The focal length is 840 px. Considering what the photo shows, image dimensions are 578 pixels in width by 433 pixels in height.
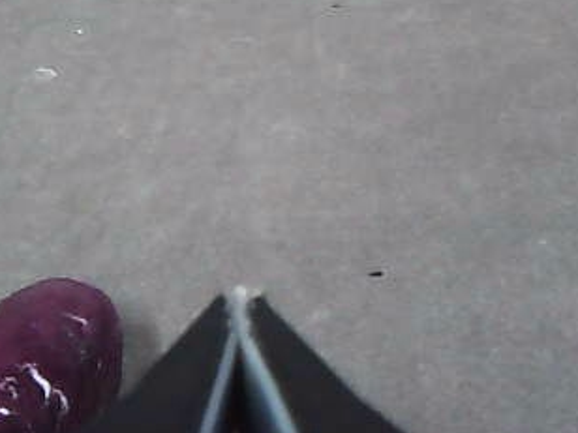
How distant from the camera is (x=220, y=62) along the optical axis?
452mm

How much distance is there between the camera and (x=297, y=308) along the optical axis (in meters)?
0.30

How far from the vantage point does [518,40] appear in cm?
46.7

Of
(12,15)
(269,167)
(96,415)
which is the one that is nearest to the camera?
(96,415)

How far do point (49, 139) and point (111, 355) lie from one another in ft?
0.56

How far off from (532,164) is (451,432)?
5.96 inches

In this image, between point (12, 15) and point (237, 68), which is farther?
point (12, 15)

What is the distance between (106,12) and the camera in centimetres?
50.6

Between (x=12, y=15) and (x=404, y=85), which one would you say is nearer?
(x=404, y=85)

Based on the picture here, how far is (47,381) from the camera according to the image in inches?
8.85

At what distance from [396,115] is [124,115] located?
5.22 inches

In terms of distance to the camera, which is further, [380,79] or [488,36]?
[488,36]

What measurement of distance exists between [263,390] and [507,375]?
7.68 inches

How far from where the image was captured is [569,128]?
1.297 feet

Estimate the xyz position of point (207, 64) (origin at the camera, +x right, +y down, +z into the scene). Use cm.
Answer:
(-4.4, -8.2, 45.0)

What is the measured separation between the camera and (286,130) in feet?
1.30

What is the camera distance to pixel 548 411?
0.27 meters

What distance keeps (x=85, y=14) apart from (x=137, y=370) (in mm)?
293

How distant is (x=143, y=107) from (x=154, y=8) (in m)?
0.12

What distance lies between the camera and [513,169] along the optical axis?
0.37 meters

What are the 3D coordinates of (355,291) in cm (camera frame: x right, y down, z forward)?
(2.4, 2.7, 31.0)

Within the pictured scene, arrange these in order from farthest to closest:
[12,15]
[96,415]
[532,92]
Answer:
[12,15] → [532,92] → [96,415]

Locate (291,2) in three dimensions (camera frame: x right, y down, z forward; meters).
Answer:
(0.002, -0.132, 0.513)
